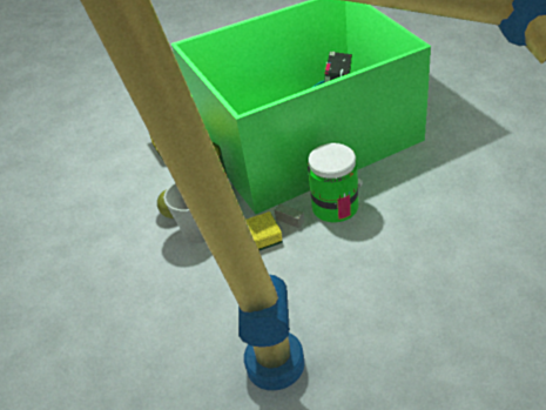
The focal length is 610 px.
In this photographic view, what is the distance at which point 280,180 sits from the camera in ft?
3.770

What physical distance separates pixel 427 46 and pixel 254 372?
0.670 meters

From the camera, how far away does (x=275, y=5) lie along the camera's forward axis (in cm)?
179.9

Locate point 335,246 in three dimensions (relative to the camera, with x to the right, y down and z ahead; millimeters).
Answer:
(111, 73, 1088)

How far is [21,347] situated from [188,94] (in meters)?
0.623

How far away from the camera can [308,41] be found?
53.52 inches

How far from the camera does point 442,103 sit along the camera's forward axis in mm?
1364

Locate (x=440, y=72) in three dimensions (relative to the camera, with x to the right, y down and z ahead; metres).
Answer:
(0.406, -0.322, 1.458)

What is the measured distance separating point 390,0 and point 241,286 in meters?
0.370

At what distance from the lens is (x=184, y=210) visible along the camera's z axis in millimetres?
1063

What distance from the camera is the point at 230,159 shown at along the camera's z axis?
3.845ft

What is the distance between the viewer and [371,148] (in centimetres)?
121.4

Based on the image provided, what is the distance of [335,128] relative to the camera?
1137 millimetres

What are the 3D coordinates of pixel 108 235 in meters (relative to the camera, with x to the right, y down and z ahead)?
(-0.303, 0.058, 1.180)

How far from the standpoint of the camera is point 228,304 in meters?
1.023
